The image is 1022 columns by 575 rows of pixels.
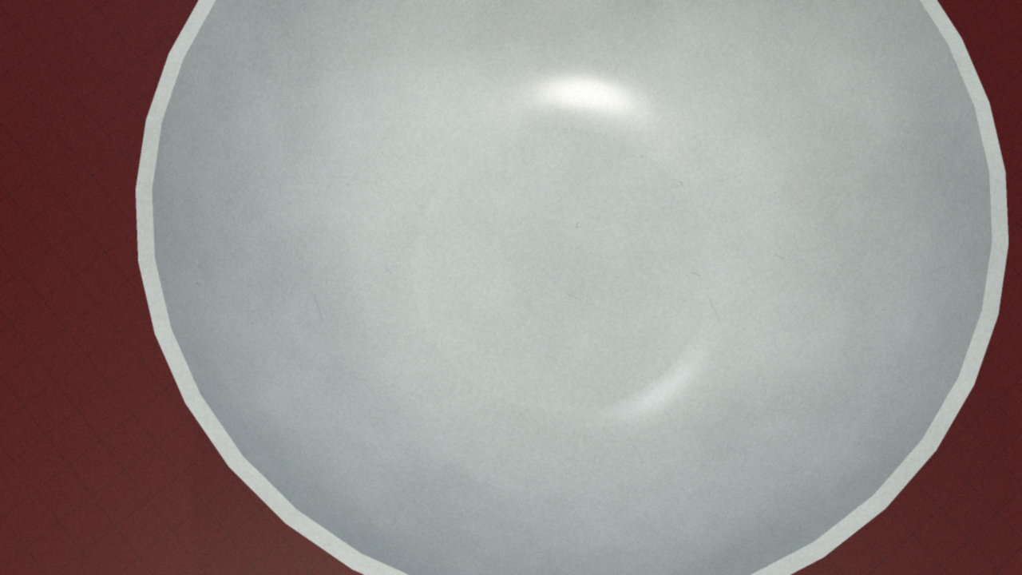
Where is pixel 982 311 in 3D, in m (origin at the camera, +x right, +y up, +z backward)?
(0.085, -0.004, -0.252)

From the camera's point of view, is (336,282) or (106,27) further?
(106,27)

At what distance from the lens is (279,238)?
29.1cm

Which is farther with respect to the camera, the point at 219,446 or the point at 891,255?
the point at 891,255

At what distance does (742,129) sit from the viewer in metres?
0.309

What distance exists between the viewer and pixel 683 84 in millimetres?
313

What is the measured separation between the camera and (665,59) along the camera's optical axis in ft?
1.026

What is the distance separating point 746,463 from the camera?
0.279 meters

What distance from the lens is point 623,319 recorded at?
303mm

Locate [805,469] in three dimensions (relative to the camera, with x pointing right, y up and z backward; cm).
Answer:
(5.6, -3.5, -26.8)

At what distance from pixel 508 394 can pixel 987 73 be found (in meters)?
0.136

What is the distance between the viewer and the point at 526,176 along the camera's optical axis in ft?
1.026

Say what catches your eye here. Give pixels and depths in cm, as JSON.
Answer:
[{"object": "bowl", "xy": [572, 271], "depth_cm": 30.7}]

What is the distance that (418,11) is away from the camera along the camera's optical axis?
0.305 m

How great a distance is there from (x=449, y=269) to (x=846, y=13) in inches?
3.90

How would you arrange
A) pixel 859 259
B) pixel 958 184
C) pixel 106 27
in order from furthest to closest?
pixel 106 27 > pixel 859 259 > pixel 958 184

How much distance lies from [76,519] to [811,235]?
16.6 centimetres

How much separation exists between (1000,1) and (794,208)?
0.080 meters
